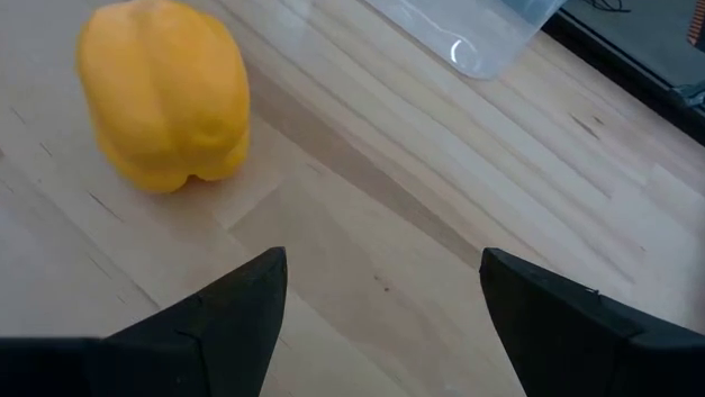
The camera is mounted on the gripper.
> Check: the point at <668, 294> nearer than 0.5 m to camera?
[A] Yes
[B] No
A
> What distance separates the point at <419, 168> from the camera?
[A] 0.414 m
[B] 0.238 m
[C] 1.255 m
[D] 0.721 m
B
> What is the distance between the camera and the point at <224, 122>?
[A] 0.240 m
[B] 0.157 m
B
